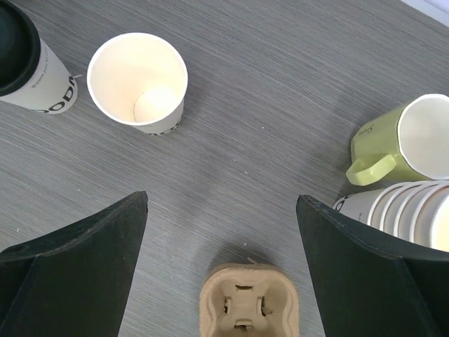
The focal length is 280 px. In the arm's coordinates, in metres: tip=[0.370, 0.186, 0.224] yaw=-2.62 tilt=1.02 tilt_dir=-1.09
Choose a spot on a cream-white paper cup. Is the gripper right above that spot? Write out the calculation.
Cream-white paper cup: pixel (137, 80)
Going straight down, the gripper lands at: (213, 204)
Gap right in the image ≈ -0.091 m
Gap up in the image ≈ 0.141 m
Image right, in the arm's axes = (cos(yaw), sin(yaw)) = (cos(-2.62), sin(-2.62)) = (-0.867, -0.498)
Image up, in the arm's axes = (-sin(yaw), cos(yaw)) = (0.498, -0.867)
Move = gap right × image right + gap up × image up = -0.091 × (-0.867, -0.498) + 0.141 × (0.498, -0.867) = (0.149, -0.077) m
Target = tip + move = (0.370, 0.186) + (0.149, -0.077) = (0.519, 0.109) m
Distance to move = √(0.149² + (-0.077)²) = 0.168 m
Lined up (within 0.02 m)? 0.168 ≥ 0.02, so no
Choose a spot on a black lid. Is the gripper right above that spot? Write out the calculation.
Black lid: pixel (19, 36)
Going straight down, the gripper lands at: (213, 204)
Gap right in the image ≈ -0.170 m
Gap up in the image ≈ 0.139 m
Image right, in the arm's axes = (cos(yaw), sin(yaw)) = (cos(-2.62), sin(-2.62)) = (-0.867, -0.498)
Image up, in the arm's axes = (-sin(yaw), cos(yaw)) = (0.498, -0.867)
Move = gap right × image right + gap up × image up = -0.170 × (-0.867, -0.498) + 0.139 × (0.498, -0.867) = (0.217, -0.036) m
Target = tip + move = (0.370, 0.186) + (0.217, -0.036) = (0.587, 0.150) m
Distance to move = √(0.217² + (-0.036)²) = 0.220 m
Lined up (within 0.02 m)? 0.220 ≥ 0.02, so no
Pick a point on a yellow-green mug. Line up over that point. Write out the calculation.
Yellow-green mug: pixel (384, 156)
Going straight down, the gripper lands at: (213, 204)
Gap right in the image ≈ 0.167 m
Gap up in the image ≈ 0.048 m
Image right, in the arm's axes = (cos(yaw), sin(yaw)) = (cos(-2.62), sin(-2.62)) = (-0.867, -0.498)
Image up, in the arm's axes = (-sin(yaw), cos(yaw)) = (0.498, -0.867)
Move = gap right × image right + gap up × image up = 0.167 × (-0.867, -0.498) + 0.048 × (0.498, -0.867) = (-0.121, -0.125) m
Target = tip + move = (0.370, 0.186) + (-0.121, -0.125) = (0.249, 0.061) m
Distance to move = √((-0.121)² + (-0.125)²) = 0.174 m
Lined up before the move (within 0.02 m)? 0.174 ≥ 0.02, so no
